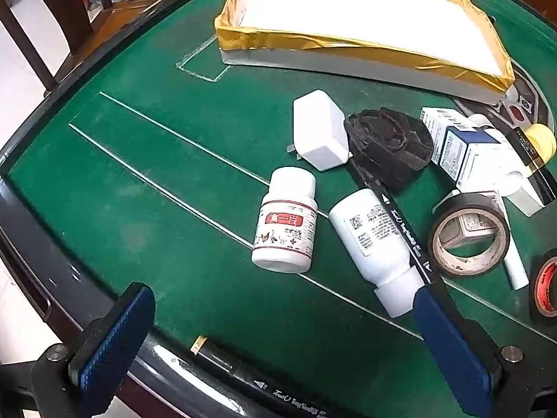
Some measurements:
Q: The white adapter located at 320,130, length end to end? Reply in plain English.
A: The longest measurement of the white adapter located at 320,130 is around 5.8 cm.
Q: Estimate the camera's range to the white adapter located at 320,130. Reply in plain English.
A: The white adapter located at 320,130 has a depth from the camera of 20.2 cm.
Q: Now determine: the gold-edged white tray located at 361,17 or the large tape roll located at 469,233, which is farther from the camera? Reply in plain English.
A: Seen from the camera, of the gold-edged white tray located at 361,17 and the large tape roll located at 469,233 the further one is the gold-edged white tray.
